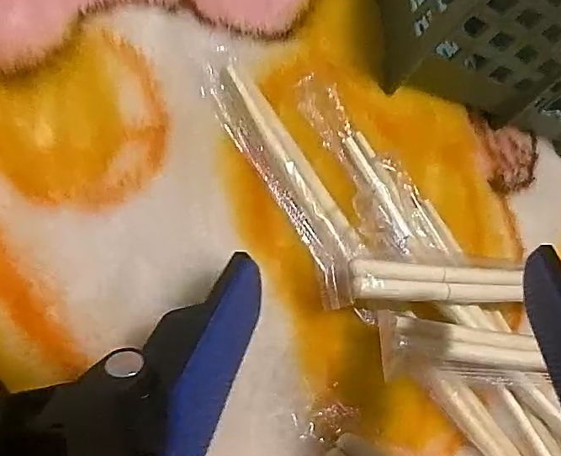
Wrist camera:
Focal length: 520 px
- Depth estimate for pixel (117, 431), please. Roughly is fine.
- around 7 centimeters
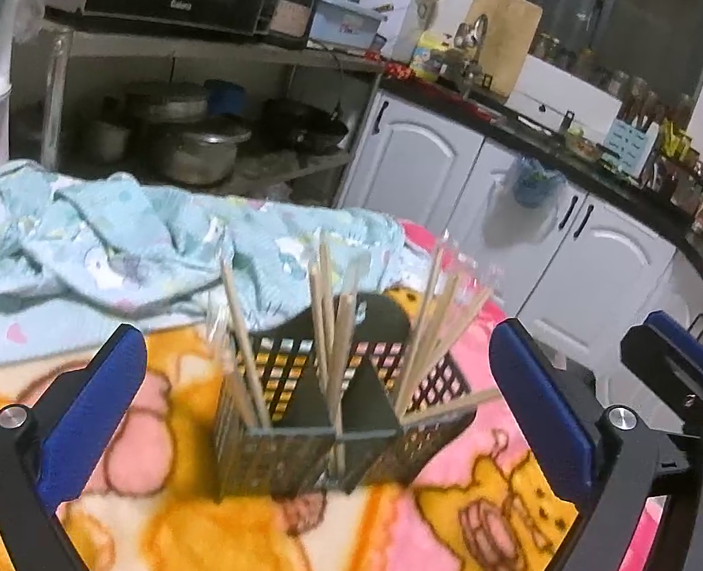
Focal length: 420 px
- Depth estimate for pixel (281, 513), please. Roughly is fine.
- around 29 centimeters
